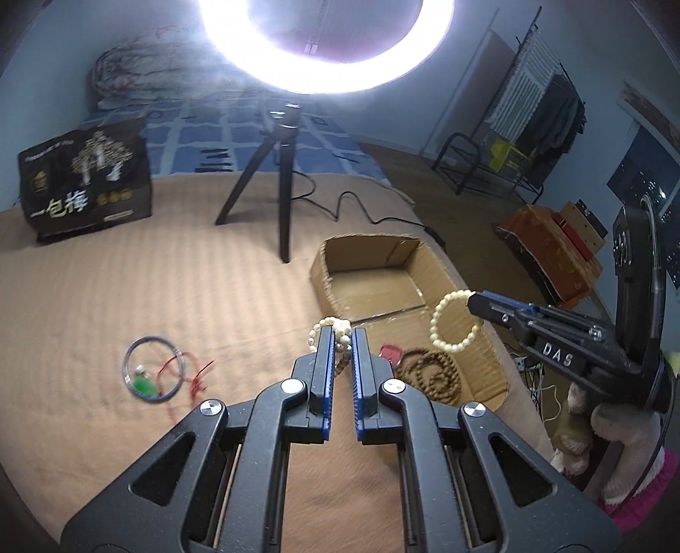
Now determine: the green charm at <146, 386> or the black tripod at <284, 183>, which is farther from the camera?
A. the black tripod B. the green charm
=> A
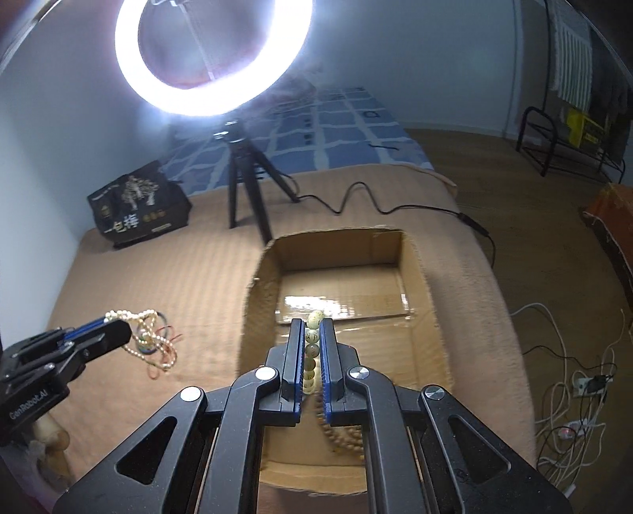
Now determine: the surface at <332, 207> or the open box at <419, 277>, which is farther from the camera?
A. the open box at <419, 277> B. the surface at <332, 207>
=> B
